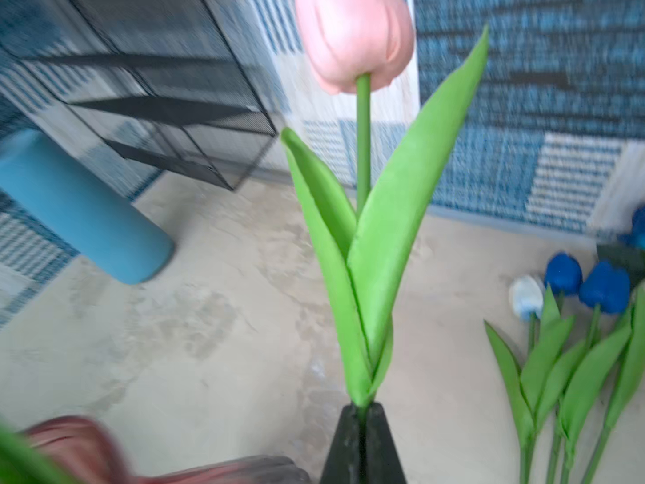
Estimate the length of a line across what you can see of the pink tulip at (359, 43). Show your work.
Physical size ≈ 3.2 cm
Edge pixels: (302, 43), (413, 43)
Size in pixels = 413 - 302 = 111 px
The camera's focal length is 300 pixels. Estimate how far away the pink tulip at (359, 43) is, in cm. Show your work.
Depth = focal length * physical size / size in pixels = 300 * 3.2 / 111 = 8.6 cm
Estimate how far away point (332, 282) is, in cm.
8.7
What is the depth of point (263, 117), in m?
0.47
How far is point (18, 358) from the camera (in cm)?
46.4
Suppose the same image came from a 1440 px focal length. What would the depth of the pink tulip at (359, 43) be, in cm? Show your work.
Depth = focal length * physical size / size in pixels = 1440 * 3.2 / 111 = 41.5 cm
